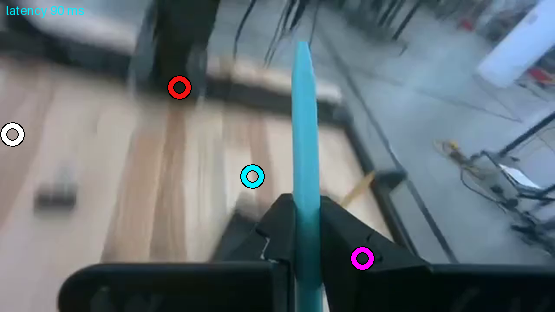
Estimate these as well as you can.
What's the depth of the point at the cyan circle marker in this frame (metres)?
0.427

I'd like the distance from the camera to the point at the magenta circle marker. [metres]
0.061

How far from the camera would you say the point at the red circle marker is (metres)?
0.471

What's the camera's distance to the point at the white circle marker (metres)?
0.326

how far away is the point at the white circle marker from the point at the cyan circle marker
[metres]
0.296

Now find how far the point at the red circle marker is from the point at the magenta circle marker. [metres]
0.472

